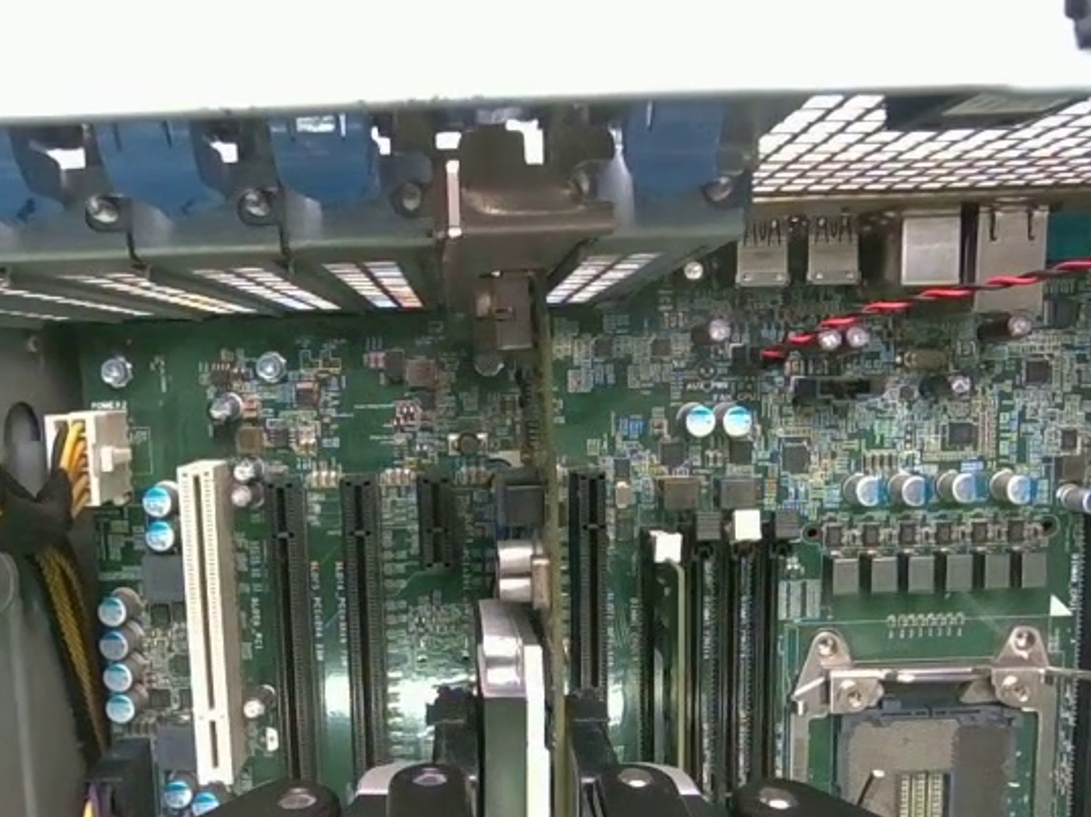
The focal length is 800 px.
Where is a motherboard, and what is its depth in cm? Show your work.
Position in the image: (821, 553)
Edges: (98, 566), (1080, 582)
Span in the image = sqrt((1080 - 98)^2 + (582 - 566)^2) = 982 px
True span: about 27.5 cm
Depth = focal length * true span / span in the image = 800 * 27.5 / 982 = 22.4 cm
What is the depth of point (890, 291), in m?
0.196
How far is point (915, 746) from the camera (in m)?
0.225
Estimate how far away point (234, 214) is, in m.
0.106
